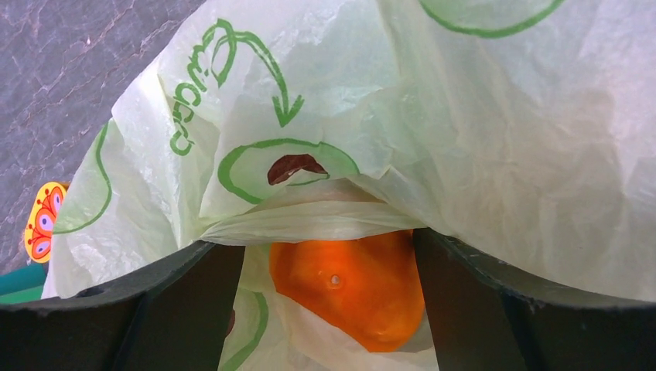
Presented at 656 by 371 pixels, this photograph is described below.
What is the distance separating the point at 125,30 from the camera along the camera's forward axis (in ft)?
0.896

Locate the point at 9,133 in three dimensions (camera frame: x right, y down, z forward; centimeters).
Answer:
(-31.0, -5.1, 31.8)

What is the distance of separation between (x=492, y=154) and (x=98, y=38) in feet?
1.058

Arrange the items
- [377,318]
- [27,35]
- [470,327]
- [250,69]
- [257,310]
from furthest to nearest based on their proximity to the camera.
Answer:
[27,35] → [257,310] → [377,318] → [250,69] → [470,327]

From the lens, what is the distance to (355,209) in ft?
0.412

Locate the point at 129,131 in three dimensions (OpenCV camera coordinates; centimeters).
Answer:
(-8.4, -2.3, 13.6)

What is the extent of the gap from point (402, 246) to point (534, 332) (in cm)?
8.2

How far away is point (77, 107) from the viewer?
28.8cm

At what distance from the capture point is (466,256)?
100 mm

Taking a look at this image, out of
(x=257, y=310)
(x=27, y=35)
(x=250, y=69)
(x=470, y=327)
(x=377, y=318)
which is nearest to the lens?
(x=470, y=327)

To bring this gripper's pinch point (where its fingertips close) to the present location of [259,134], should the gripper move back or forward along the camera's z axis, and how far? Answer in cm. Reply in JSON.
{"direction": "back", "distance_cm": 3.4}

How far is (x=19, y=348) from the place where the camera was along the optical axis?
0.151ft

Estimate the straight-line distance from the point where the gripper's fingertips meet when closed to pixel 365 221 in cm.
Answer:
2.8

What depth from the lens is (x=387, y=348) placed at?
5.40 inches

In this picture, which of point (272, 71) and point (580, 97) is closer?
point (272, 71)

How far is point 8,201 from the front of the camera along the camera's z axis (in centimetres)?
31.4

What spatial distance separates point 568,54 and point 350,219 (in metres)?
0.136

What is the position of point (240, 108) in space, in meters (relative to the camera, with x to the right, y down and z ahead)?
(-0.031, -0.026, 0.112)

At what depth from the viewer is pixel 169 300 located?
0.080 meters

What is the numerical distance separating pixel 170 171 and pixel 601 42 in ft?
0.663

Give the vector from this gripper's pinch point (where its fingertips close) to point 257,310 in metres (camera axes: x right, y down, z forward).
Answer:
(-0.033, 0.039, 0.005)

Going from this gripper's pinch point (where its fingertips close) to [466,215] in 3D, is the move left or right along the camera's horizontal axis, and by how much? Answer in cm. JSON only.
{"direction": "right", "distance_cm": 6.5}

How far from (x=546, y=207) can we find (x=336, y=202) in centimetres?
10.9

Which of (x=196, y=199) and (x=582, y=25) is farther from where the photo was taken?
(x=582, y=25)

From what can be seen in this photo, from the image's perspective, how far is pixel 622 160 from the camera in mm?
153

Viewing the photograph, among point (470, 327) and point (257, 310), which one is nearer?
point (470, 327)

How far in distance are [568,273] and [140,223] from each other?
0.643 ft
